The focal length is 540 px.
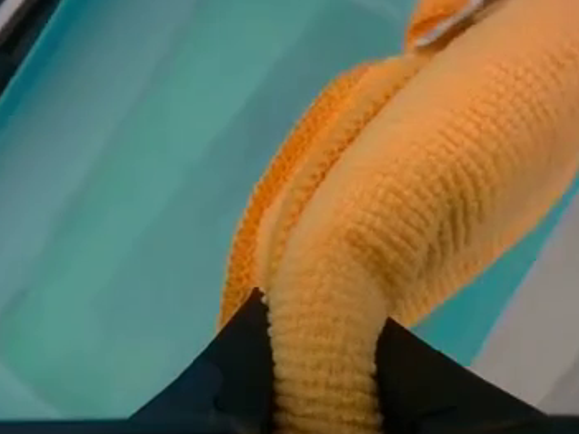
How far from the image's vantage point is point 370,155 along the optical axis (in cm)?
9.5

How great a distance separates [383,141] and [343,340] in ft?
0.12

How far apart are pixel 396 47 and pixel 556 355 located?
14.1 centimetres

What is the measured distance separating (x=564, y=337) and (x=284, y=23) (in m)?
0.17

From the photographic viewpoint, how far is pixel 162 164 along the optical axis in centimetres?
23.9

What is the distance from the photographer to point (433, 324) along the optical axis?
8.48 inches

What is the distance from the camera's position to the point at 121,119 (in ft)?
0.80

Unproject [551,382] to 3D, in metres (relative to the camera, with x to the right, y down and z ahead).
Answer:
(0.102, 0.064, 0.214)

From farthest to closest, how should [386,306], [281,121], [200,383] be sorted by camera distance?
1. [281,121]
2. [386,306]
3. [200,383]

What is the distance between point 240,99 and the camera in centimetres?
23.9

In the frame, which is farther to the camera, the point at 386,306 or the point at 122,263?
the point at 122,263

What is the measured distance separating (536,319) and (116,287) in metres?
0.18

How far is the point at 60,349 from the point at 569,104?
0.22m

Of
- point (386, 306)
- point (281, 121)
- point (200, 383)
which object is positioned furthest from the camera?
point (281, 121)

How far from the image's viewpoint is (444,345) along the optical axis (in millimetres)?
215

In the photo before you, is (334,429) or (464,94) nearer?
(334,429)

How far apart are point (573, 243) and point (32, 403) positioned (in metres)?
0.24

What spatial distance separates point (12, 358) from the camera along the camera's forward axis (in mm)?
236

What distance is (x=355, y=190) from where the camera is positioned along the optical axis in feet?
0.30

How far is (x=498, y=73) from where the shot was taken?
0.10 metres

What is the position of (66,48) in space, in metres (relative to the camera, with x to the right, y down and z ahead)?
(-0.107, -0.081, 0.250)

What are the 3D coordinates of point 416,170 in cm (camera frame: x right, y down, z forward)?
(2.1, -0.8, 9.3)
